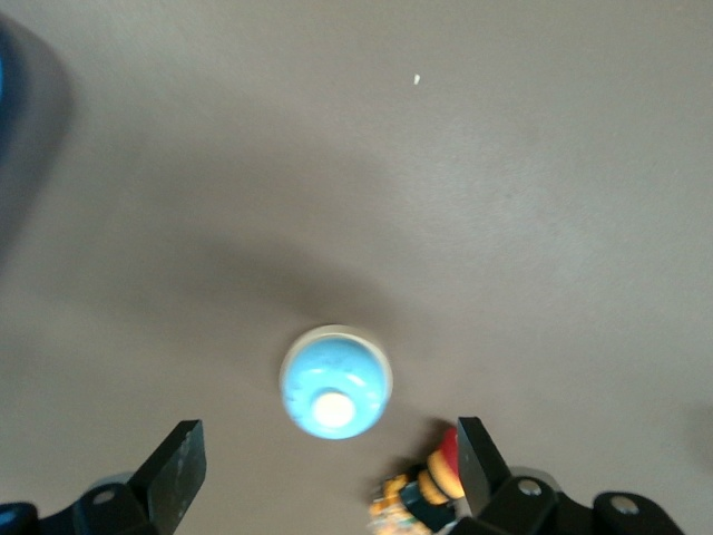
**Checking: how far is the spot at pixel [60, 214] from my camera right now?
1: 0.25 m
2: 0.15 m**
1

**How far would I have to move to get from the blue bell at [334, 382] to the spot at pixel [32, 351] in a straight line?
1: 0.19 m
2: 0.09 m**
1

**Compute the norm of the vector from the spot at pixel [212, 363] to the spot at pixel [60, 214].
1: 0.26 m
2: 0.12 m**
2

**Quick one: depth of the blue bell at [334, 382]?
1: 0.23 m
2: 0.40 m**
1

